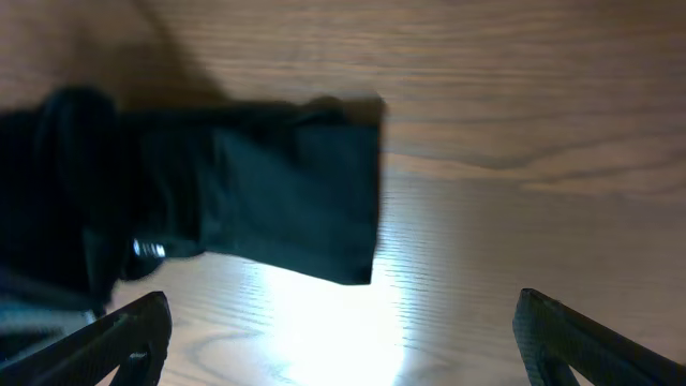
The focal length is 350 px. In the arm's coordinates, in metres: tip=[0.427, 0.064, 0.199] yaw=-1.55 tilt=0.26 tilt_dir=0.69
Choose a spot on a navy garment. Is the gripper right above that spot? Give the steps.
Navy garment: at (243, 180)
Spot straight below the gripper: (380, 177)
Gap right in the picture: about -0.116 m
Gap up in the picture: about -0.004 m
Picture right, in the arm's axes = (cos(yaw), sin(yaw)) = (cos(-1.55), sin(-1.55)) = (0.021, -1.000)
Picture up, in the arm's axes = (-sin(yaw), cos(yaw)) = (1.000, 0.021)
Move = gap right * picture right + gap up * picture up = -0.116 * (0.021, -1.000) + (-0.004) * (1.000, 0.021) = (-0.006, 0.116) m
Goal = tip + move = (0.427, 0.064) + (-0.006, 0.116) = (0.421, 0.180) m
Length of the move = sqrt((-0.006)^2 + 0.116^2) = 0.116 m
Lined up (within 0.02 m)? 0.116 >= 0.02, so no
